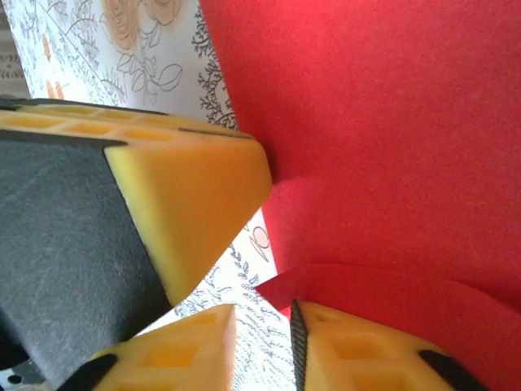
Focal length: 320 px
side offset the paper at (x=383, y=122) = 22 mm right
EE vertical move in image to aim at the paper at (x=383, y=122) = up
